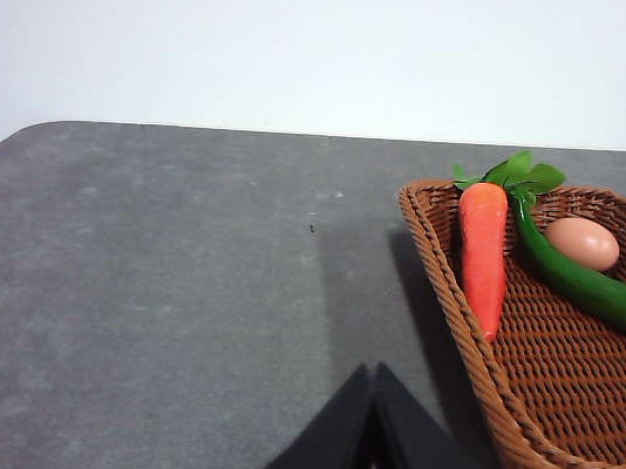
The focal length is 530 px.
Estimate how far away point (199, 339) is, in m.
0.334
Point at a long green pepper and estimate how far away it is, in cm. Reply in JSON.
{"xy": [593, 291], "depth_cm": 37.1}
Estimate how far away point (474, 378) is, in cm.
24.3
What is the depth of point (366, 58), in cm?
68.1
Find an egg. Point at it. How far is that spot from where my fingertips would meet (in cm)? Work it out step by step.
Where the fingertips would meet: pixel (377, 378), depth ≈ 12.3 cm
Egg: pixel (584, 242), depth ≈ 41.2 cm
Forward = object depth - fingertip depth = 41.2 - 12.3 = 28.9 cm
Right of the fingertips ≈ 16.2 cm
Down from the fingertips ≈ -3.6 cm
Distance = sqrt(forward^2 + right^2 + down^2) = sqrt(28.9^2 + 16.2^2 + (-3.6)^2) = 33.3 cm
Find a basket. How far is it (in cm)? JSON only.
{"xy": [458, 321], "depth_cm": 27.4}
